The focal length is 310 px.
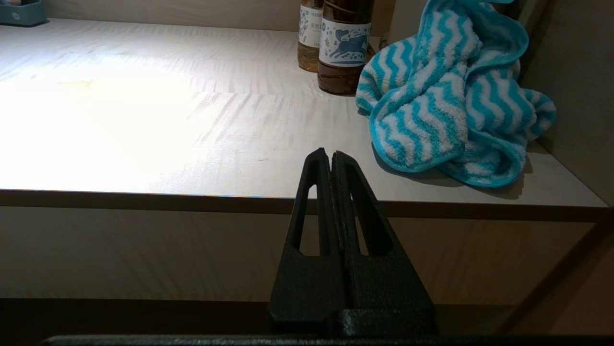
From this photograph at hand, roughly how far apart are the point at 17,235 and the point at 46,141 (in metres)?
0.09

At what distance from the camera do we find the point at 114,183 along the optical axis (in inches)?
10.57

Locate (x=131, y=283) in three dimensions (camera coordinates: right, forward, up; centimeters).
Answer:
(-19.1, 33.2, -11.7)

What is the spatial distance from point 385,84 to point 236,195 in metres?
0.21

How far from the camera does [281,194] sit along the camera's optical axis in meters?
0.27

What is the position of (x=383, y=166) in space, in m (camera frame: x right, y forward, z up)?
(0.076, 0.310, 0.008)

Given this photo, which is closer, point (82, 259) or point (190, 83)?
point (82, 259)

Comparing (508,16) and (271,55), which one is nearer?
(508,16)

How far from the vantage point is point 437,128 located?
277 millimetres

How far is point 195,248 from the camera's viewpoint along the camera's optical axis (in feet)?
0.98

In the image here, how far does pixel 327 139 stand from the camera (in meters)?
0.34

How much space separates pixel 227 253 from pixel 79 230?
135mm

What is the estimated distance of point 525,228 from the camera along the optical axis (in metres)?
0.29

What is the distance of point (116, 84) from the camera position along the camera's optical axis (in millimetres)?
422

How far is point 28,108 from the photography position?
1.170 ft

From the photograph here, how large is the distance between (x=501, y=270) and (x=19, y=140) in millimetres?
520

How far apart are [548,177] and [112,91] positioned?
1.722ft

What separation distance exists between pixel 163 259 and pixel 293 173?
158 mm

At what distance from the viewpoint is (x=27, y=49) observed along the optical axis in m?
0.50

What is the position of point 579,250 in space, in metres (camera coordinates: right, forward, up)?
(0.280, 0.313, -0.078)

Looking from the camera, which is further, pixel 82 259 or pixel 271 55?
pixel 271 55
